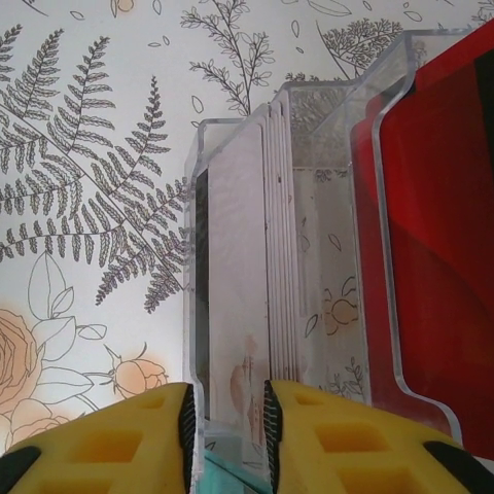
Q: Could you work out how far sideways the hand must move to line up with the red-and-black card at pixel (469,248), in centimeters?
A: Right: 5 cm
